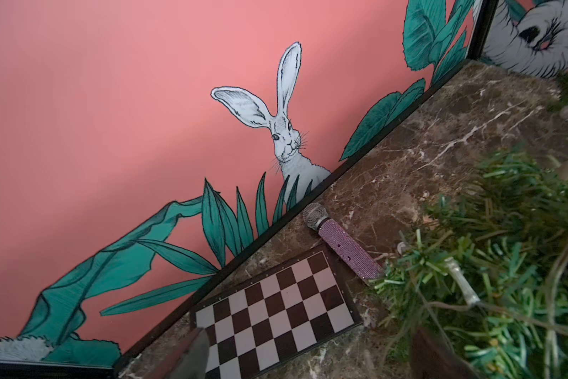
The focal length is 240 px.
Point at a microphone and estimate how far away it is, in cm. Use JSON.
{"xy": [348, 249], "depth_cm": 43.1}
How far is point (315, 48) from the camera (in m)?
0.41
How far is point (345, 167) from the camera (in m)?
0.62
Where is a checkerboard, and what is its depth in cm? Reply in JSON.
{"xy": [268, 320], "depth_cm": 40.4}
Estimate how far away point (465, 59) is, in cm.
75.0
